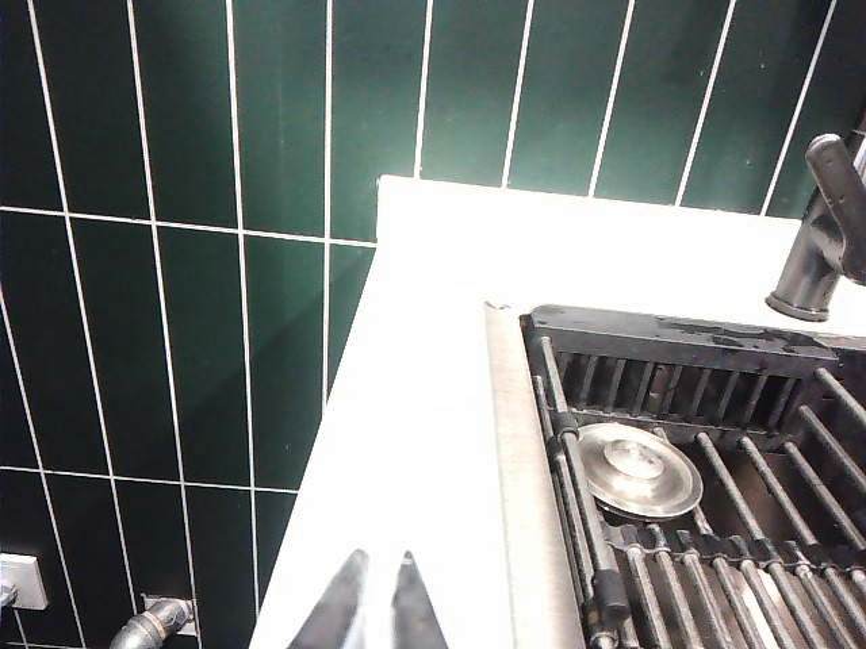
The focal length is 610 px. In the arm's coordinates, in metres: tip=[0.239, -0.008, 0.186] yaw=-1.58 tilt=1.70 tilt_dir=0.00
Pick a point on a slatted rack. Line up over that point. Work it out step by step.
Slatted rack: pixel (704, 541)
Where the gripper would land: below the image
Offset right in the image: about 0.168 m
Offset up in the image: about 0.209 m
Image right, in the arm's axes = (cos(yaw), sin(yaw)) = (cos(-1.58), sin(-1.58)) = (-0.009, -1.000)
Image up, in the arm's axes = (-sin(yaw), cos(yaw)) = (1.000, -0.009)
Move = offset right * image right + offset up * image up = 0.168 * (-0.009, -1.000) + 0.209 * (1.000, -0.009) = (0.207, -0.170) m
Goal = tip + move = (0.239, -0.008) + (0.207, -0.170) = (0.446, -0.178) m
Length of the move = sqrt(0.207^2 + (-0.170)^2) = 0.268 m
Lined up already (within 0.02 m)? 0.268 >= 0.02, so no
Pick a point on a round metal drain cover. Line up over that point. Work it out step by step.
Round metal drain cover: pixel (640, 469)
Where the gripper would land: below the image
Offset right in the image: about 0.139 m
Offset up in the image: about 0.247 m
Image right, in the arm's axes = (cos(yaw), sin(yaw)) = (cos(-1.58), sin(-1.58)) = (-0.009, -1.000)
Image up, in the arm's axes = (-sin(yaw), cos(yaw)) = (1.000, -0.009)
Move = offset right * image right + offset up * image up = 0.139 * (-0.009, -1.000) + 0.247 * (1.000, -0.009) = (0.246, -0.141) m
Goal = tip + move = (0.239, -0.008) + (0.246, -0.141) = (0.485, -0.149) m
Length of the move = sqrt(0.246^2 + (-0.141)^2) = 0.284 m
Lined up already (within 0.02 m)? 0.284 >= 0.02, so no
